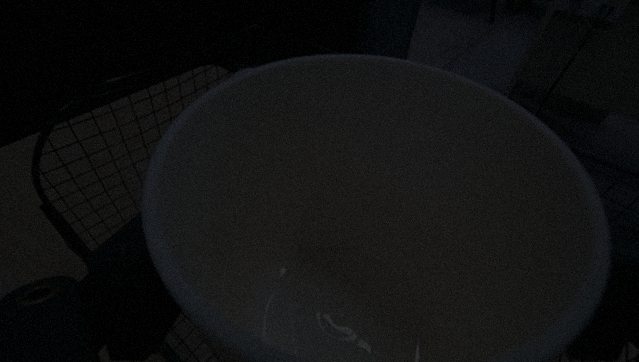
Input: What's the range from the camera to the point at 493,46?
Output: 2.108m
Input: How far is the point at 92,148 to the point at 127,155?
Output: 0.047m
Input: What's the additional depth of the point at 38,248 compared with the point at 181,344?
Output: 0.053m
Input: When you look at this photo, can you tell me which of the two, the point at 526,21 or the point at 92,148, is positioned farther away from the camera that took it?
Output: the point at 526,21
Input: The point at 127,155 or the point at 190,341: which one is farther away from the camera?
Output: the point at 127,155
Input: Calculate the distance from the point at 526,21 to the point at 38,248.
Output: 3.095m
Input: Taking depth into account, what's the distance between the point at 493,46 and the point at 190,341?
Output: 2.441m
